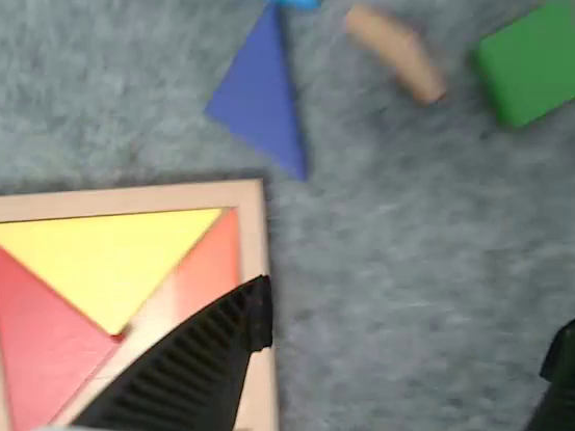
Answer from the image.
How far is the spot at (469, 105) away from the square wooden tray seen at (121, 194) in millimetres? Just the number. 143
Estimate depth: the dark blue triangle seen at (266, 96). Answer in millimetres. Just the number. 179
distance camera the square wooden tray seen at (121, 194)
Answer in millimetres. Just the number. 190
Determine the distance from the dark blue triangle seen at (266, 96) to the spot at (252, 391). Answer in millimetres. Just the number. 124
